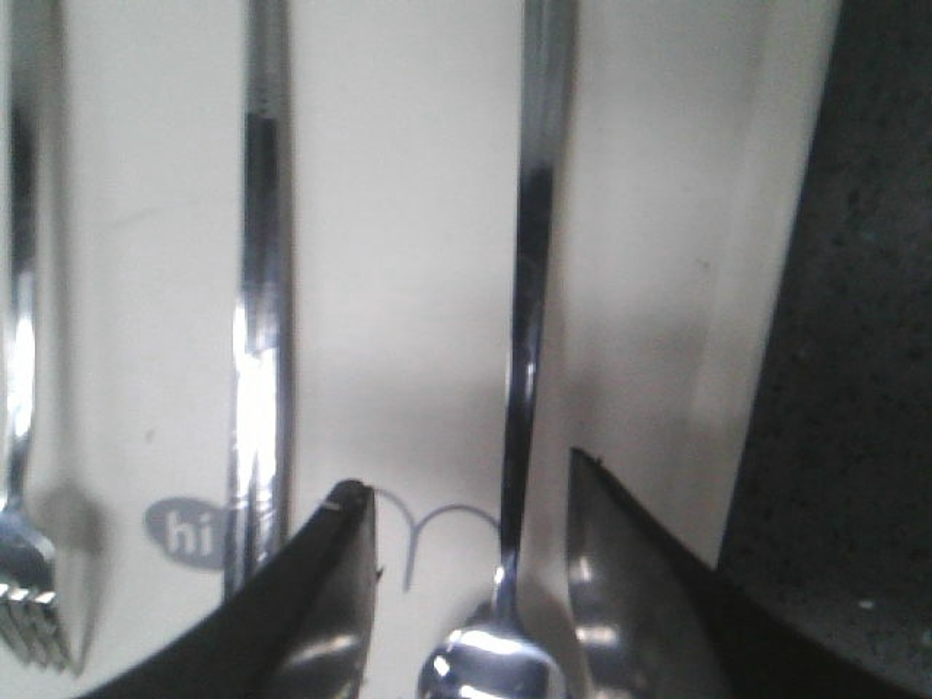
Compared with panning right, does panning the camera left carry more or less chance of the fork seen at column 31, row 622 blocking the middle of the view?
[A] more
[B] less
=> [A] more
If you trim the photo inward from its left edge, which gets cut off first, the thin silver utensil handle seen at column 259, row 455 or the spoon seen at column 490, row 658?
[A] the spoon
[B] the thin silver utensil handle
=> [B] the thin silver utensil handle
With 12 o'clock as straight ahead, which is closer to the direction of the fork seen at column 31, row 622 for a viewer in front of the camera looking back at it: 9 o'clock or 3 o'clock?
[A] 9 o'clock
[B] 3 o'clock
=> [B] 3 o'clock
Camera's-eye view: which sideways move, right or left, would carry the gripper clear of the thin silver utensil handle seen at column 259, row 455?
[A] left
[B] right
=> [B] right
